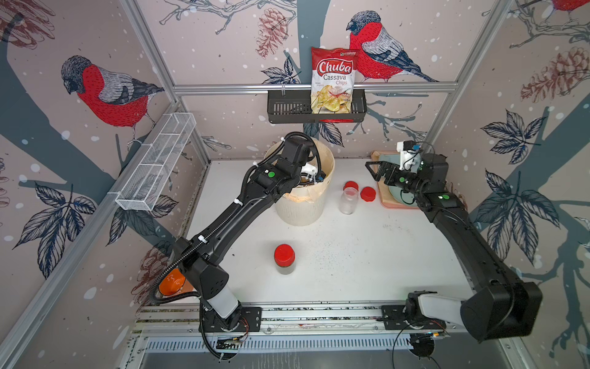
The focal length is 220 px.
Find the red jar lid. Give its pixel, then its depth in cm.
(351, 183), 113.2 cm
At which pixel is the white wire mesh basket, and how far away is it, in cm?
(156, 158), 81.1 cm
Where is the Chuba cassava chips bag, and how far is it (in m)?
(332, 69), 0.858 m
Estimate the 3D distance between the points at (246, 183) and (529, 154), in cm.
83.8
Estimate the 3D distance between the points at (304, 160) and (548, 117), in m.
0.698
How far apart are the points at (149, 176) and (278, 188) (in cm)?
52.8
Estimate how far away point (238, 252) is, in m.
0.919
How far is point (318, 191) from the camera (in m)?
0.766
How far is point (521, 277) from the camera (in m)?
0.710
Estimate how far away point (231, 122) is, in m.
1.111
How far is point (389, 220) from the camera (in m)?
1.001
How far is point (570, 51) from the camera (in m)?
0.570
